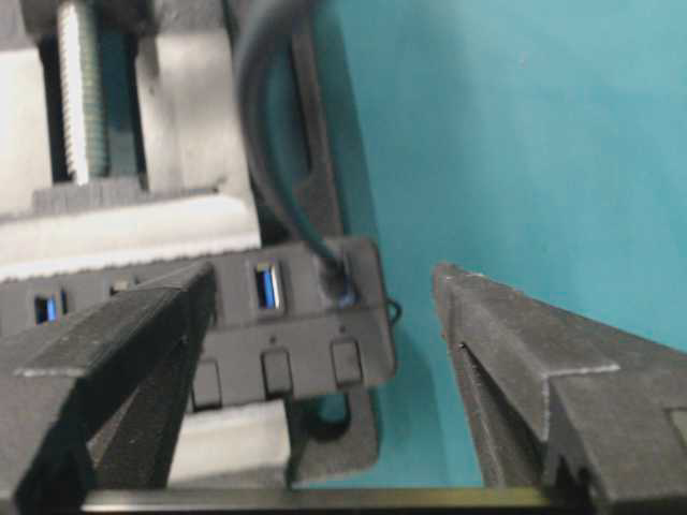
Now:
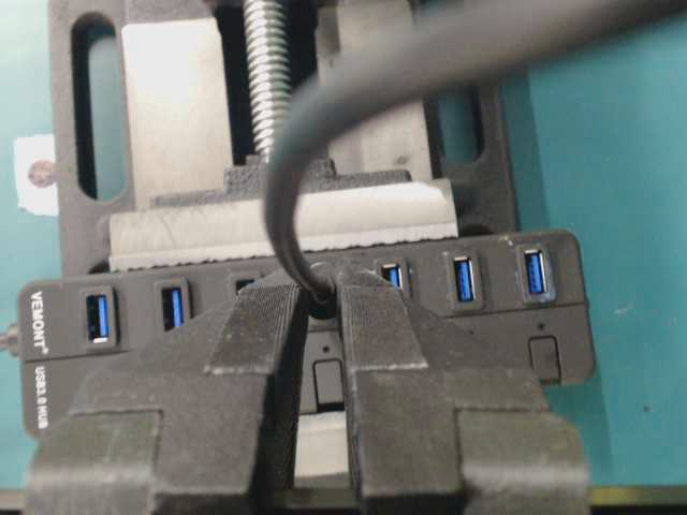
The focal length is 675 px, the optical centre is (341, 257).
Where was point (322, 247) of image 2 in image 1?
[125, 262]
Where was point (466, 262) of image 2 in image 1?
[268, 271]
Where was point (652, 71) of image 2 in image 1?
[472, 95]
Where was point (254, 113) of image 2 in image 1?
[66, 136]
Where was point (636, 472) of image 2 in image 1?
[472, 478]
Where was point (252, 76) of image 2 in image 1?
[65, 101]
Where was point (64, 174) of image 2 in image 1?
out of view
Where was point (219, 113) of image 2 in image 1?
[39, 139]
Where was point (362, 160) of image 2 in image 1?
[181, 180]
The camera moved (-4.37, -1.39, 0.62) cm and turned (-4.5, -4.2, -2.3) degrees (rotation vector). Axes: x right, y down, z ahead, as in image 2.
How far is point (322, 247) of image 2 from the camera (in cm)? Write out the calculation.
Match in image 1: (125, 262)
Lens distortion: small
With the camera's turn undone = (125, 262) rotated by (4.5, 4.2, 2.3) degrees = (179, 202)
Parallax in x = 179 - 322 = -143 px
Pixels from centre = 179 - 341 = -162 px
Depth = (focal length · move right - pixels from centre · move ahead) / parallax = (675 · (-4.37) - (-162) · 0.62) / (-143) = (-2949.75 - (-100.44)) / (-143) = -2849.31 / (-143) = 19.9 cm
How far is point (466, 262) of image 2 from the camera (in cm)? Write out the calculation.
Match in image 1: (268, 271)
Lens distortion: small
With the camera's turn undone = (268, 271) rotated by (4.5, 4.2, 2.3) degrees = (318, 216)
Parallax in x = 318 - 466 = -148 px
Pixels from centre = 318 - 341 = -23 px
Depth = (focal length · move right - pixels from centre · move ahead) / parallax = (675 · (-4.37) - (-23) · 0.62) / (-148) = (-2949.75 - (-14.26)) / (-148) = -2935.49 / (-148) = 19.8 cm
